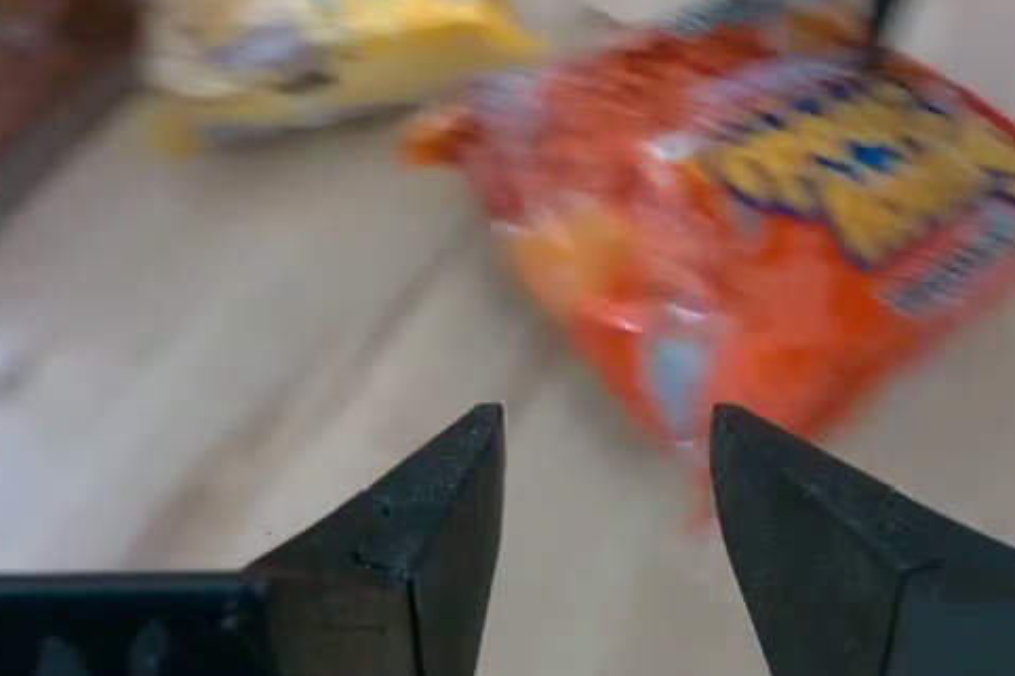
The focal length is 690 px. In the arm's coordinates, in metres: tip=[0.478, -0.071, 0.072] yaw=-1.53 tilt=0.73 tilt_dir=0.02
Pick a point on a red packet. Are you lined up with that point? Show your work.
Red packet: at (792, 203)
Spot straight below the gripper: (583, 492)
Offset right in the picture ≈ 0.050 m
Offset up in the picture ≈ 0.063 m
Picture right, in the arm's axes = (cos(yaw), sin(yaw)) = (cos(-1.53), sin(-1.53)) = (0.041, -0.999)
Picture up, in the arm's axes = (-sin(yaw), cos(yaw)) = (0.999, 0.041)
Move = offset right · picture right + offset up · picture up = 0.050 · (0.041, -0.999) + 0.063 · (0.999, 0.041) = (0.065, -0.047) m
Target = tip + move = (0.478, -0.071) + (0.065, -0.047) = (0.543, -0.118) m
Distance to move = √(0.065² + (-0.047)²) = 0.080 m
Lined up (within 0.02 m)? 0.080 ≥ 0.02, so no
